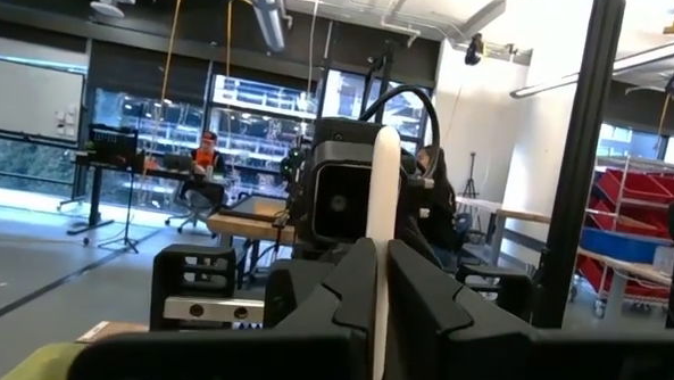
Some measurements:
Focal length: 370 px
<question>Report the depth value at pixel (x=31, y=8). I need it in centimetres.</question>
<answer>427 centimetres</answer>
<question>How far is pixel (x=354, y=88) from me, looking through this camera (centimetres)?</question>
<answer>470 centimetres</answer>
<question>Need the closer of pixel (x=115, y=271) and pixel (x=332, y=312) to the camera.</question>
<answer>Pixel (x=332, y=312)</answer>
<question>Which has the lower depth value, pixel (x=648, y=234) or pixel (x=31, y=271)?</question>
<answer>Pixel (x=31, y=271)</answer>
<question>dist pixel (x=115, y=271) to pixel (x=354, y=88) (centimetres)?</question>
<answer>328 centimetres</answer>
<question>Estimate how far from the lens pixel (x=555, y=261) is. I need it in centimetres.</question>
<answer>55 centimetres</answer>
<question>For the log: distance between pixel (x=648, y=234) and pixel (x=31, y=271) (centimetres)?</question>
<answer>530 centimetres</answer>
